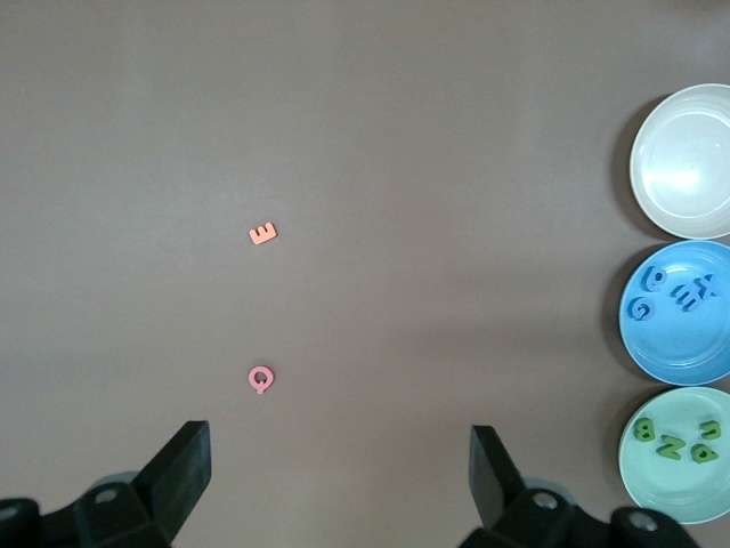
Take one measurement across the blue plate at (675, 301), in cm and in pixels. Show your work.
True size ~ 19.1 cm
Opposite edges: (674, 243), (674, 384)
Apparent size = 384 - 243 = 141 px
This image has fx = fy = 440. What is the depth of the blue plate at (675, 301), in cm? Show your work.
Distance from the camera = focal length * true size / apparent size = 440 * 19.1 / 141 = 59.6 cm
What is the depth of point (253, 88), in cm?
57.4
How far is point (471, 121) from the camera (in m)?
0.58
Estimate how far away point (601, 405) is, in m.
0.62
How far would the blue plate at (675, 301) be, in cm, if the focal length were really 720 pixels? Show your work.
Distance from the camera = focal length * true size / apparent size = 720 * 19.1 / 141 = 97.5 cm
